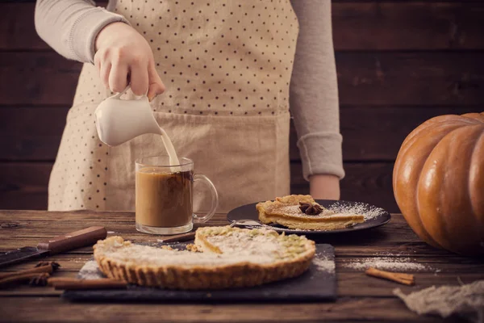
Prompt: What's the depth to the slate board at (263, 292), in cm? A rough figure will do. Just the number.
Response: 89

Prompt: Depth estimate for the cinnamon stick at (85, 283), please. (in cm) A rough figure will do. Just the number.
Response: 90

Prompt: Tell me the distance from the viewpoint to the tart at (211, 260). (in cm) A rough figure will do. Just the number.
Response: 93

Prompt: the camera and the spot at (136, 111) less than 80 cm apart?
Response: no

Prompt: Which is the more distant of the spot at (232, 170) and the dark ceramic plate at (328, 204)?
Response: spot at (232, 170)

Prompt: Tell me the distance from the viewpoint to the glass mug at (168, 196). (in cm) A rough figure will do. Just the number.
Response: 114

